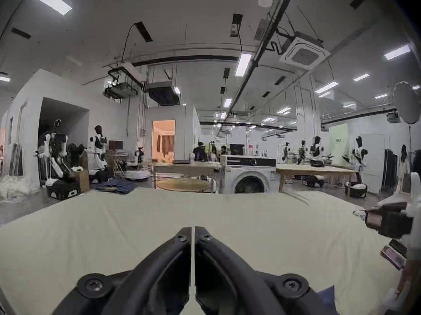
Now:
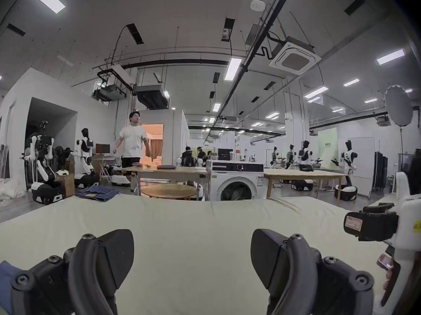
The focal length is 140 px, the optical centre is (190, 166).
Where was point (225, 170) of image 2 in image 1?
[238, 164]
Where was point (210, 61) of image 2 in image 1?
[220, 57]
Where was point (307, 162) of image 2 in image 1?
[318, 158]
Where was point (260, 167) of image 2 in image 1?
[273, 162]
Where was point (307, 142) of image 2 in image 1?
[318, 138]
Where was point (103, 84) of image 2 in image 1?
[114, 82]
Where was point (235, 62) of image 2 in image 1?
[245, 57]
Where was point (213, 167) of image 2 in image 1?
[227, 162]
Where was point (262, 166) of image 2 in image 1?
[274, 161]
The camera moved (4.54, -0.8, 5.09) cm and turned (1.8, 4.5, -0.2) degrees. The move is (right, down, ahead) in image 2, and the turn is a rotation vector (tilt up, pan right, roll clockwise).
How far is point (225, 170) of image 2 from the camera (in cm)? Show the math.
In image 1: (238, 164)
Lens distortion: small
With the camera's turn undone = (238, 164) rotated by (-1.8, -4.5, 0.2) degrees = (226, 169)
Disparity in x = 226 - 225 = 1 px, too small to triangulate
Estimated depth ~ 138.0 cm
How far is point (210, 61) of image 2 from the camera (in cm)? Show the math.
In image 1: (220, 57)
Lens distortion: too large to triangulate
Estimated depth ~ 322.2 cm
